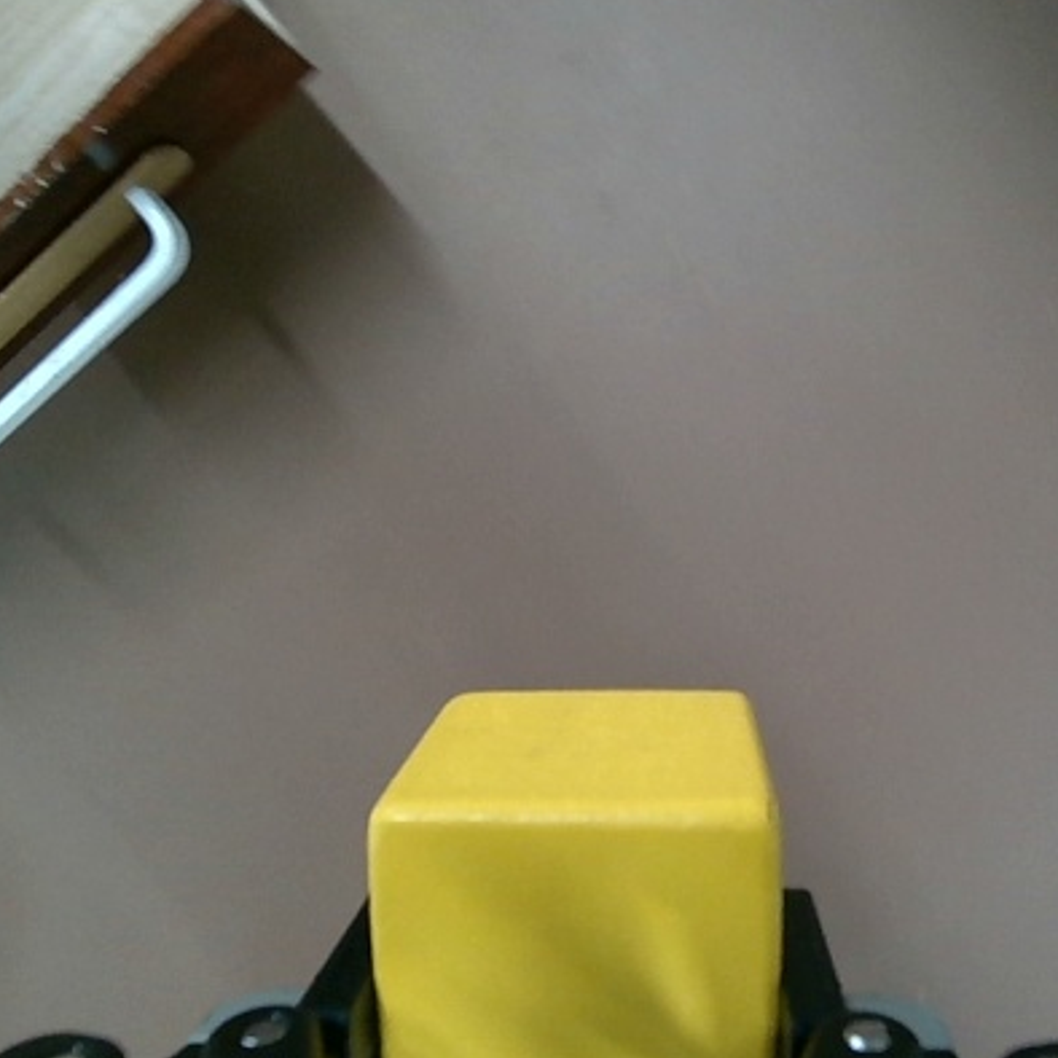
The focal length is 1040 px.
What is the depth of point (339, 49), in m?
0.535
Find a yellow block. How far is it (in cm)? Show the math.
Pixel: (573, 847)
Edges: (374, 931), (777, 931)
Apparent size = 777 - 374 = 403 px
True size ≈ 4.9 cm
Distance = focal length * true size / apparent size = 1040 * 4.9 / 403 = 12.6 cm
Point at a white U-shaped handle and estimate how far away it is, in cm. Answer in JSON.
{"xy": [162, 267], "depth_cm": 40.8}
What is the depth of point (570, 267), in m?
0.539
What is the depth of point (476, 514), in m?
0.558
